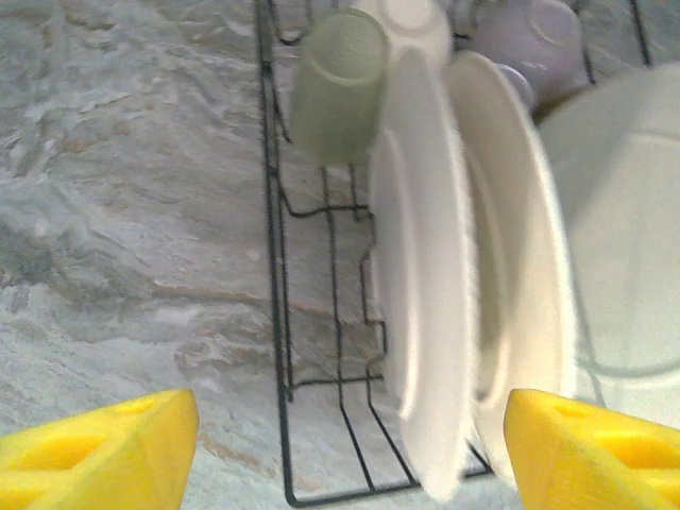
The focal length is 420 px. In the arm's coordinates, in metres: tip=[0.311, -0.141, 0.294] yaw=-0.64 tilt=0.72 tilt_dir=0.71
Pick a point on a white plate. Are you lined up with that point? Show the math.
White plate: at (529, 328)
Going straight down, the gripper lands at: (292, 376)
Offset right in the picture ≈ 0.085 m
Offset up in the picture ≈ 0.023 m
Picture right, in the arm's axes = (cos(yaw), sin(yaw)) = (cos(-0.64), sin(-0.64)) = (0.802, -0.597)
Picture up, in the arm's axes = (-sin(yaw), cos(yaw)) = (0.597, 0.802)
Move = offset right × picture right + offset up × picture up = 0.085 × (0.802, -0.597) + 0.023 × (0.597, 0.802) = (0.082, -0.032) m
Target = tip + move = (0.311, -0.141) + (0.082, -0.032) = (0.393, -0.173) m
Distance to move = √(0.082² + (-0.032)²) = 0.088 m
Lined up (within 0.02 m)? 0.088 ≥ 0.02, so no
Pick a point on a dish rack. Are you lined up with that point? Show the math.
Dish rack: at (279, 207)
Going straight down, the gripper lands at: (292, 376)
Offset right in the picture ≈ -0.015 m
Offset up in the picture ≈ 0.151 m
Picture right, in the arm's axes = (cos(yaw), sin(yaw)) = (cos(-0.64), sin(-0.64)) = (0.802, -0.597)
Picture up, in the arm's axes = (-sin(yaw), cos(yaw)) = (0.597, 0.802)
Move = offset right × picture right + offset up × picture up = -0.015 × (0.802, -0.597) + 0.151 × (0.597, 0.802) = (0.078, 0.130) m
Target = tip + move = (0.311, -0.141) + (0.078, 0.130) = (0.389, -0.011) m
Distance to move = √(0.078² + 0.130²) = 0.152 m
Lined up (within 0.02 m)? 0.152 ≥ 0.02, so no
